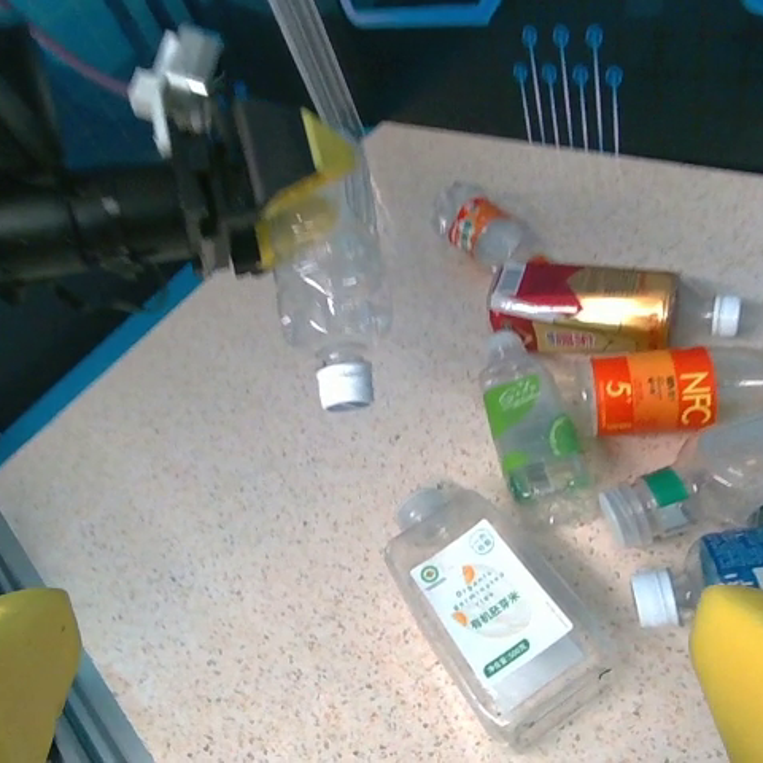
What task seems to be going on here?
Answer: A robot seems to be picking up and sorting empty drink bottles and other containers from a table.
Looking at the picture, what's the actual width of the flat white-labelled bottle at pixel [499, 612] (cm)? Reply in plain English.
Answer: My estimate is 8.5 cm.
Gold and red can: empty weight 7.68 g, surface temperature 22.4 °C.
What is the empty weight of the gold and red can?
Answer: 7.68 g
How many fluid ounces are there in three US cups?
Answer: Three US cups equal 24 US fluid ounces.
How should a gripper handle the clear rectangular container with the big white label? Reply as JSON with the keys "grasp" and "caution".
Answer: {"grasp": "close gently across the narrower width of the body", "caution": "avoid squeezing hard, since the thin clear plastic may dent or slip"}
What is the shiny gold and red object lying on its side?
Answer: It is a drink can.
